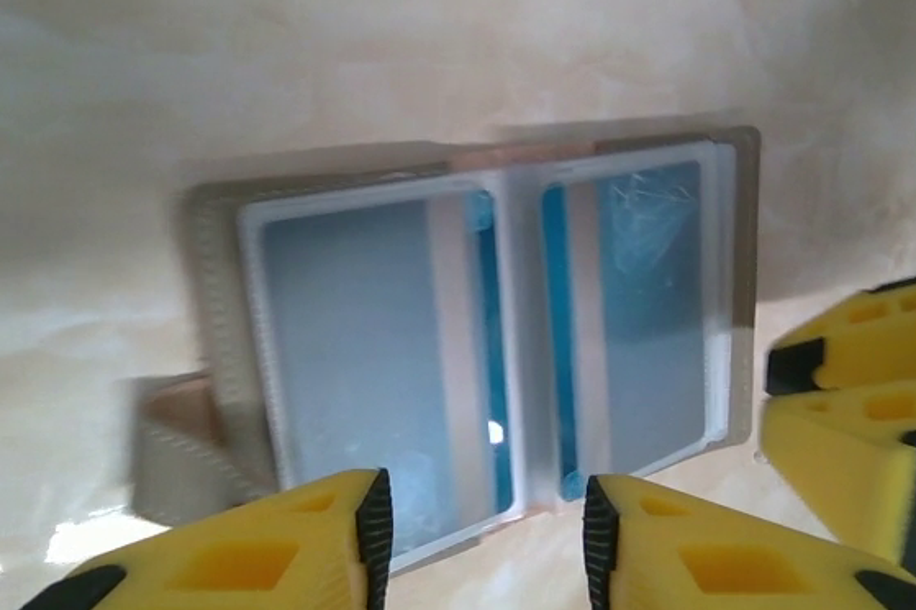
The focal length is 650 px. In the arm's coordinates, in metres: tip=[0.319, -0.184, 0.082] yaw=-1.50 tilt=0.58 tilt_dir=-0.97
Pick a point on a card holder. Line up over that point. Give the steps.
Card holder: pixel (489, 323)
Spot straight below the gripper: (359, 380)
Offset right in the picture ≈ 0.034 m
Offset up in the picture ≈ 0.010 m
Picture right, in the arm's axes = (cos(yaw), sin(yaw)) = (cos(-1.50), sin(-1.50)) = (0.071, -0.997)
Picture up, in the arm's axes = (-sin(yaw), cos(yaw)) = (0.997, 0.071)
Move = offset right × picture right + offset up × picture up = 0.034 × (0.071, -0.997) + 0.010 × (0.997, 0.071) = (0.012, -0.033) m
Goal = tip + move = (0.319, -0.184) + (0.012, -0.033) = (0.331, -0.217) m
Distance to move = √(0.012² + (-0.033)²) = 0.035 m
Lined up to begin with (within 0.02 m)? 0.035 ≥ 0.02, so no
